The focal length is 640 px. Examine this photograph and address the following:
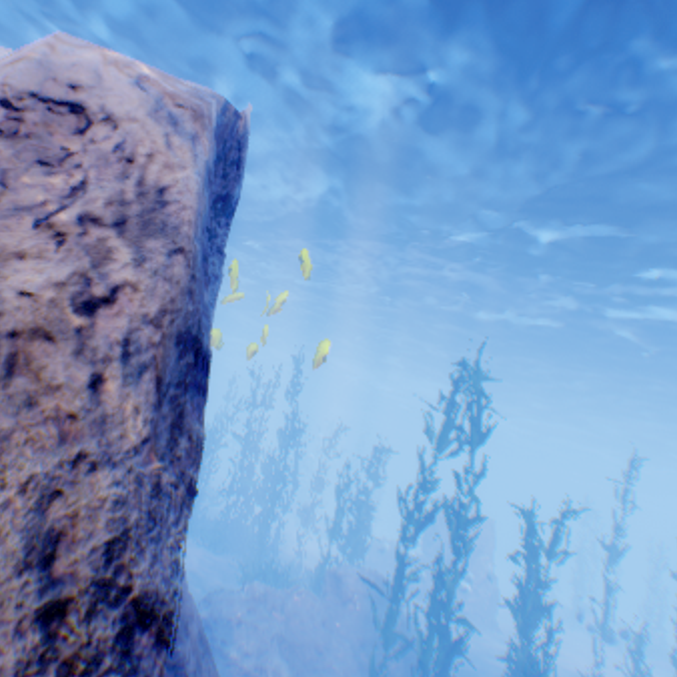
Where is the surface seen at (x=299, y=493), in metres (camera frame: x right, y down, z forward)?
(-3.35, 11.52, 52.14)

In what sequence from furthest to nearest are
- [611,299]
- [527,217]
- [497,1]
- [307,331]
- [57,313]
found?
[307,331] → [611,299] → [527,217] → [497,1] → [57,313]

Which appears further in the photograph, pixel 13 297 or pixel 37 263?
pixel 37 263

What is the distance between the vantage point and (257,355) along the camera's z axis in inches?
2680

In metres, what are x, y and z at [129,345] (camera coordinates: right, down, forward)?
(-0.72, 0.01, 2.14)

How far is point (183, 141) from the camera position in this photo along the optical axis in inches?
111

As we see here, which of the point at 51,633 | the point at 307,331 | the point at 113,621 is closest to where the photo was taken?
the point at 51,633

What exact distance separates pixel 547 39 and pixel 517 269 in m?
12.8

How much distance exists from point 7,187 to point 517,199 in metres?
18.0

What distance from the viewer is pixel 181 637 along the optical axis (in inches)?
207

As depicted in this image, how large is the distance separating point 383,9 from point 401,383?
4693cm

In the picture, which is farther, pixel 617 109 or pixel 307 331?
pixel 307 331

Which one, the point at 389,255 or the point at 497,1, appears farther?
the point at 389,255

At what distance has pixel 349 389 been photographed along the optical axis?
7250cm

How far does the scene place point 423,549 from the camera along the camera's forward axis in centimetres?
3461

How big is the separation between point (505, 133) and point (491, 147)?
804mm

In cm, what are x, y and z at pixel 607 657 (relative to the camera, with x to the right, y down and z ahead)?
(1217, 1433, 3426)

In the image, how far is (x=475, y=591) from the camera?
31.2 m

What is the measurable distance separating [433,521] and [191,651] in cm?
3053

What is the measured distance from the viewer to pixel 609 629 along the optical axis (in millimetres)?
23015

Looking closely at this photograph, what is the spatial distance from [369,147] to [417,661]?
12.4 m

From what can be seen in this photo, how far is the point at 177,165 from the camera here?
2700 mm

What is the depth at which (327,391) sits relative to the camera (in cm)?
8076
